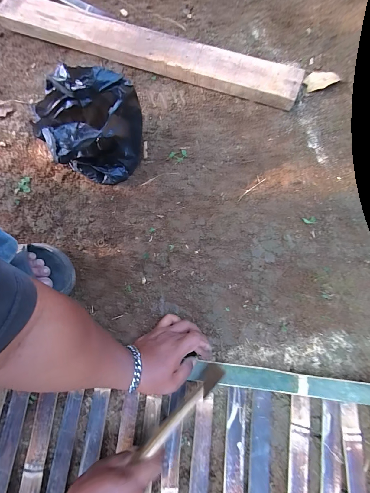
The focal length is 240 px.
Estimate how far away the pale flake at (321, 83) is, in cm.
55.9
